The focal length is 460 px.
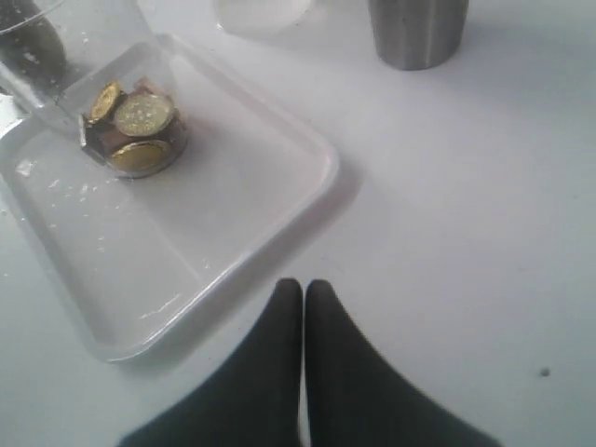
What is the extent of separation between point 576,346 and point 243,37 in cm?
32.4

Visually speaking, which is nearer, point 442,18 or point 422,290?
point 422,290

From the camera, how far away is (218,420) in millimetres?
60

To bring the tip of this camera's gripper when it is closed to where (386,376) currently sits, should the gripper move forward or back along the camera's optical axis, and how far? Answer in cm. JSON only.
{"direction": "back", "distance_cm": 4.5}

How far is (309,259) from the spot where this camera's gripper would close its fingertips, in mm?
147

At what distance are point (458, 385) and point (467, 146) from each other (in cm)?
14.2

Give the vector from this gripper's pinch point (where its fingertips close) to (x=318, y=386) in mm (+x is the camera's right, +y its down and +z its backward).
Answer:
(2, -2, 41)

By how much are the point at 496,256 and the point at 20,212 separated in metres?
0.32

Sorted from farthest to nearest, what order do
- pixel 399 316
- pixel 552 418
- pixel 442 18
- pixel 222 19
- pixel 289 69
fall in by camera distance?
pixel 222 19 → pixel 289 69 → pixel 442 18 → pixel 399 316 → pixel 552 418

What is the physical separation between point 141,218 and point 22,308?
0.293 feet

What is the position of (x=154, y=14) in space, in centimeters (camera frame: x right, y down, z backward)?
(-13.6, -18.1, -44.1)

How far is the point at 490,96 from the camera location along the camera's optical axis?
0.993 ft

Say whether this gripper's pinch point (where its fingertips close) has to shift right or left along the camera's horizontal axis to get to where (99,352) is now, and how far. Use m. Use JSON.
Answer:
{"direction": "left", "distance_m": 0.114}

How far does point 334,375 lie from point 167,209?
25.3cm

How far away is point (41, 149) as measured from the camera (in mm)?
367

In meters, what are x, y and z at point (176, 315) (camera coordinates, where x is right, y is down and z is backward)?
(-0.069, 0.064, -0.264)

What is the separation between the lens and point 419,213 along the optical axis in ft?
0.88

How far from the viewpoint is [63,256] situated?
0.30 m

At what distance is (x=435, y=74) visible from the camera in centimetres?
32.2

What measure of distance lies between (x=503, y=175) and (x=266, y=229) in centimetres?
14.3

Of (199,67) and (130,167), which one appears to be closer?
(130,167)

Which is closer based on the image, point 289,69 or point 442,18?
point 442,18

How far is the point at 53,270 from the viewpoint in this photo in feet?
0.99

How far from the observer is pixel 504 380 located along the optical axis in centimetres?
21.5

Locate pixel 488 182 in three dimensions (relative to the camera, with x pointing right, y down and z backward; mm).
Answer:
(112, -12, -270)

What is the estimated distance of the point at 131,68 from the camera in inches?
11.51

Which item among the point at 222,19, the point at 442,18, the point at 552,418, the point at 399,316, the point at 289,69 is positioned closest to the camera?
the point at 552,418
